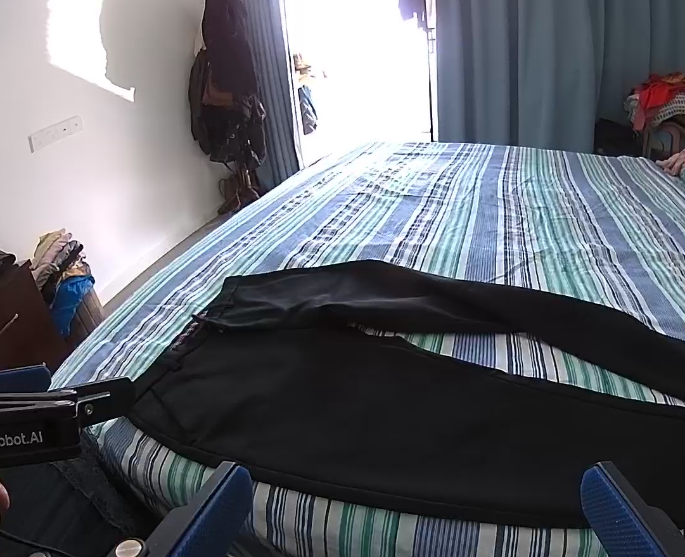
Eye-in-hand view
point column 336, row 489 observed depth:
0.294 metres.
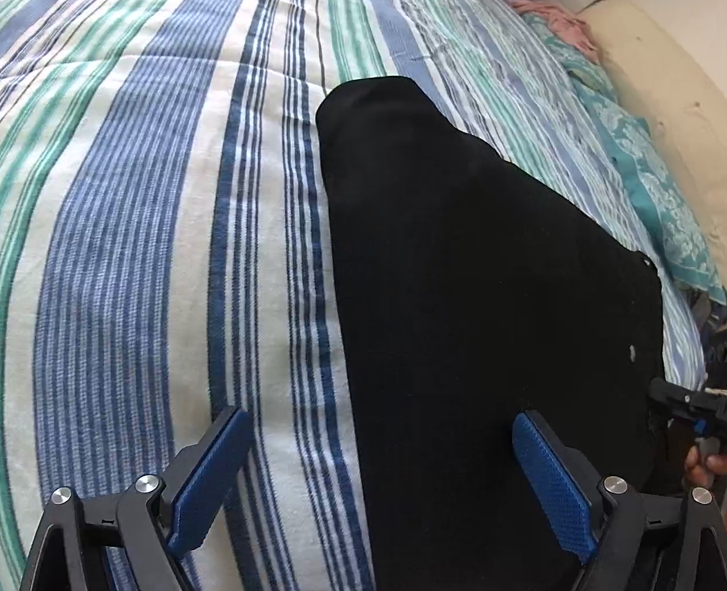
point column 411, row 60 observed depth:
0.302 metres.
